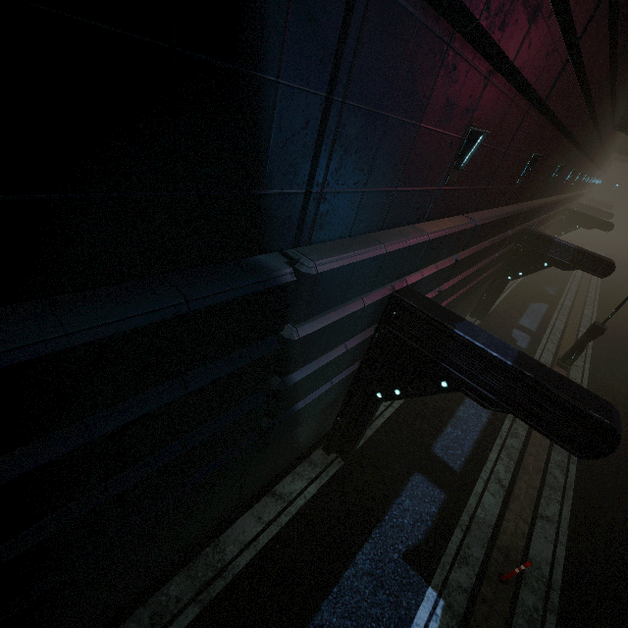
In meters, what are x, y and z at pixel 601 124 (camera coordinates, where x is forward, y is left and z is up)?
(13.92, -12.73, 8.42)

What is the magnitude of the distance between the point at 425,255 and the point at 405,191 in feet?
5.87

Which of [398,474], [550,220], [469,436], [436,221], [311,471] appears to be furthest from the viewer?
[550,220]

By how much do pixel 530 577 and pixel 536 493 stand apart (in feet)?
7.91

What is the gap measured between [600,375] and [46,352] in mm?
20247

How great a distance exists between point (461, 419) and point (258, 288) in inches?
393

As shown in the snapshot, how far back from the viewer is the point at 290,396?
482 cm

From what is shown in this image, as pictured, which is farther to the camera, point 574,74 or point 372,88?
point 574,74

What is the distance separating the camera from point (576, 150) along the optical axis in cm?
1423

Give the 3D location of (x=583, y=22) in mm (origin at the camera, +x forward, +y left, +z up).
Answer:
(5227, -4483, 4859)

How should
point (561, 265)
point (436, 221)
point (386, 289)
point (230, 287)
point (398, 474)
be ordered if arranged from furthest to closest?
point (561, 265) → point (398, 474) → point (436, 221) → point (386, 289) → point (230, 287)

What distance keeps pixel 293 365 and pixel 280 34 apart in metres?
3.37

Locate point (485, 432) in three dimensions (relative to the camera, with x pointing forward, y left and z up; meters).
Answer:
(10.18, -5.55, -3.83)

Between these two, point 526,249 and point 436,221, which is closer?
point 436,221

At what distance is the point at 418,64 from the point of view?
10.2ft

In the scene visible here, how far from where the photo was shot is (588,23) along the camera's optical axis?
18.1 feet

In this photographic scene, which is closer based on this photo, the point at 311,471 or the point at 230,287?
the point at 230,287

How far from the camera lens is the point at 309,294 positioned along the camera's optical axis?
11.7ft

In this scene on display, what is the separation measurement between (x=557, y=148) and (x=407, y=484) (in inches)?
471

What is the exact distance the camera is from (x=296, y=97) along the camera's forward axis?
7.61ft

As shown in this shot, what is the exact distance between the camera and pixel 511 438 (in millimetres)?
10250

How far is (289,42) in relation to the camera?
2059 millimetres

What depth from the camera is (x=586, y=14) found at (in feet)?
16.8
